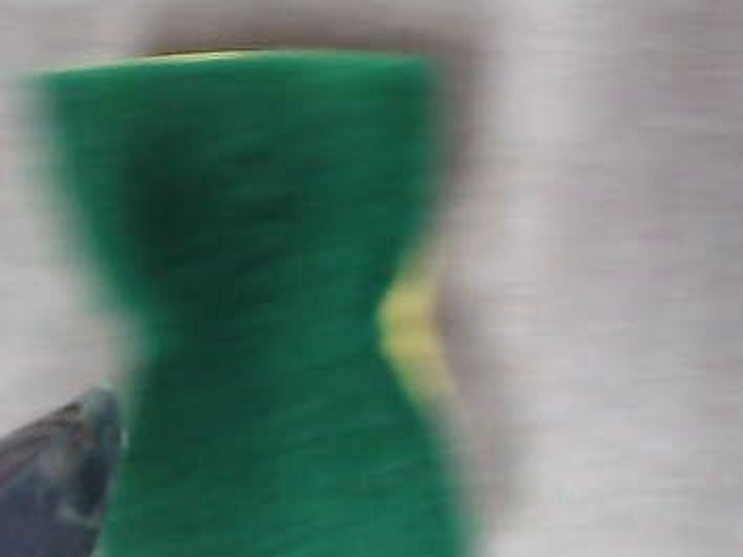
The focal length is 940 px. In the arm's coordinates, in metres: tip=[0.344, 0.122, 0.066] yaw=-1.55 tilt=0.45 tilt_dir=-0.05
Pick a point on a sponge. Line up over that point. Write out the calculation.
Sponge: at (248, 192)
Where the gripper would land: (440, 384)
Offset right in the image ~ -0.032 m
Offset up in the image ~ 0.034 m
Image right, in the arm's axes = (cos(yaw), sin(yaw)) = (cos(-1.55), sin(-1.55)) = (0.021, -1.000)
Image up, in the arm's axes = (-sin(yaw), cos(yaw)) = (1.000, 0.021)
Move = offset right * image right + offset up * image up = -0.032 * (0.021, -1.000) + 0.034 * (1.000, 0.021) = (0.033, 0.033) m
New position = tip + move = (0.344, 0.122) + (0.033, 0.033) = (0.377, 0.155) m
Length of the move = sqrt(0.033**2 + 0.033**2) = 0.047 m
Lined up before moving (within 0.02 m)? 0.047 >= 0.02, so no
